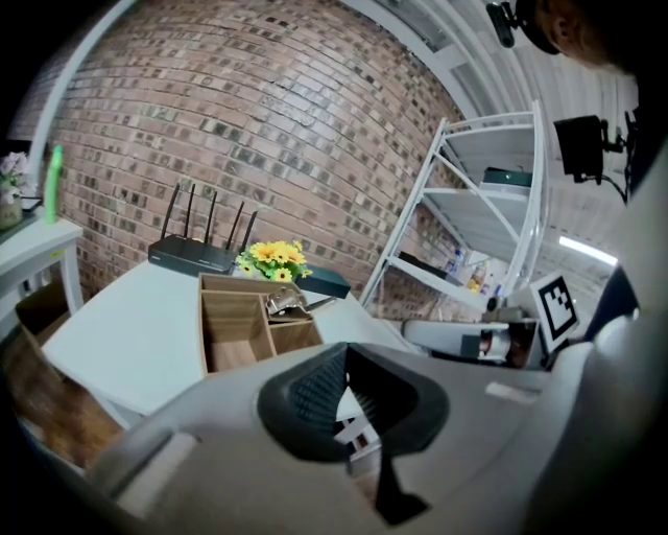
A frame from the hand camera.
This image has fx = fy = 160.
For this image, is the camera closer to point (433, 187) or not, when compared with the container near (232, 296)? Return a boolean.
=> False
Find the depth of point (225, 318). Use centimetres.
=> Maybe 21.7 centimetres.
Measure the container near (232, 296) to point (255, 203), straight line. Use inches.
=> About 18.7 inches, straight-line.
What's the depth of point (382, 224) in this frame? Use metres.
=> Its depth is about 0.806 metres.
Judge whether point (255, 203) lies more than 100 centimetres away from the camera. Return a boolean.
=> False
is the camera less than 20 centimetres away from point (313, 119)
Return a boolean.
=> False
